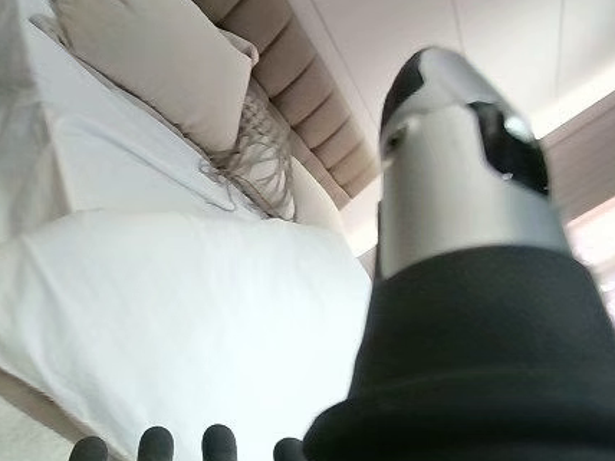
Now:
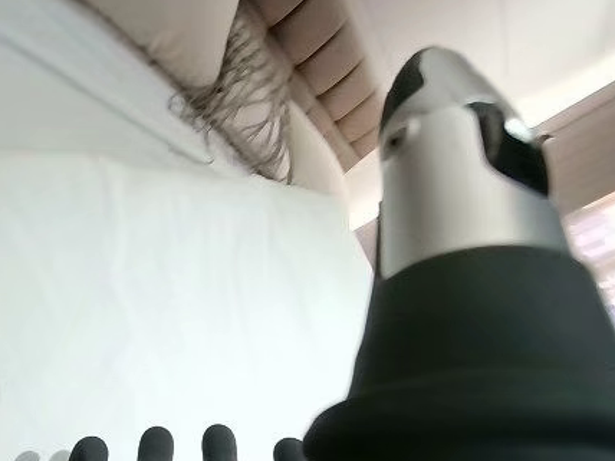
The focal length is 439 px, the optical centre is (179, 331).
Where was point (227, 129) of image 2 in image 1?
[243, 183]
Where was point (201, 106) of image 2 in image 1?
[222, 166]
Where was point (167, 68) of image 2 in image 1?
[196, 139]
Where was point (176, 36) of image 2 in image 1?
[203, 114]
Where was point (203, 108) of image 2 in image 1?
[224, 167]
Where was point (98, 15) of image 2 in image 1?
[146, 104]
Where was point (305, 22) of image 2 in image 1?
[299, 92]
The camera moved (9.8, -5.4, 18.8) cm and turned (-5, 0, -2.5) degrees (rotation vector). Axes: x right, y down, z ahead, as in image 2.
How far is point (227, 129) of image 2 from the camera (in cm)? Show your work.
In image 1: (243, 183)
Lens distortion: small
Corrected for the turn = (243, 183) rotated by (5, 0, 2.5) degrees = (253, 142)
Parallax in x = 253 - 227 = 26 px
Pixels from centre = 253 - 179 = 74 px
Depth = (focal length * move right - pixels from centre * move ahead) / parallax = (439 * 9.8 - 74 * 18.8) / 26 = (4302.2 - 1391.2) / 26 = 2911 / 26 = 112.0 cm
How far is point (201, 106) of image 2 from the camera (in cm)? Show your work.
In image 1: (222, 166)
Lens distortion: small
Corrected for the turn = (222, 166) rotated by (5, 0, 2.5) degrees = (232, 123)
Parallax in x = 232 - 201 = 31 px
Pixels from centre = 232 - 179 = 53 px
Depth = (focal length * move right - pixels from centre * move ahead) / parallax = (439 * 9.8 - 53 * 18.8) / 31 = (4302.2 - 996.4) / 31 = 3305.8 / 31 = 106.6 cm
